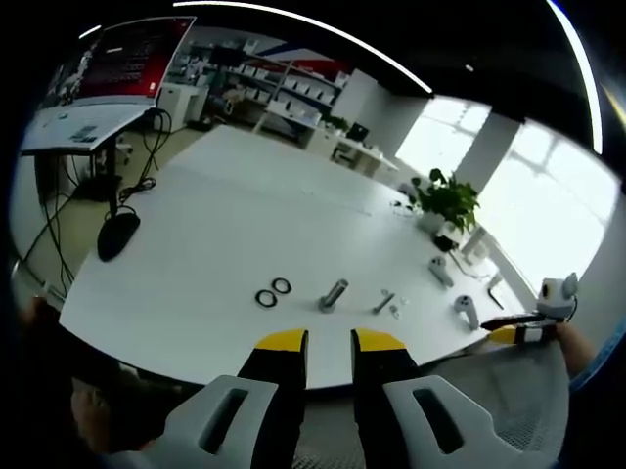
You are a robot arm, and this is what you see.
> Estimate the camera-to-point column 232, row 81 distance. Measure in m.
3.6 m
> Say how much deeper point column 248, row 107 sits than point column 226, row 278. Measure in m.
3.8 m
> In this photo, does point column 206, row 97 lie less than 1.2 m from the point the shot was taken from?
no
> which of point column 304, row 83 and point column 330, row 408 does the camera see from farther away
point column 304, row 83
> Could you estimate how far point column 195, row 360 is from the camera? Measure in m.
0.2 m
